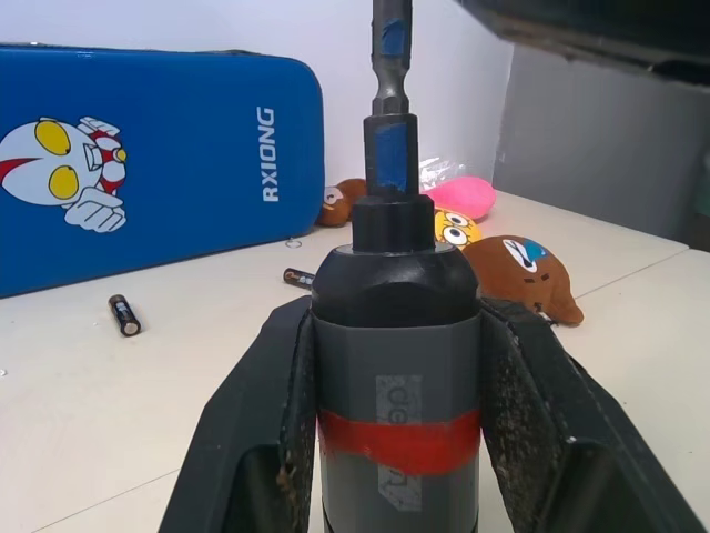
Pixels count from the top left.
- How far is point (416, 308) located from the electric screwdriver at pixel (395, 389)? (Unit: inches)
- 0.6 inches.
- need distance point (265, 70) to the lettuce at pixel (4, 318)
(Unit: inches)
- I don't see the lettuce anywhere in the frame.
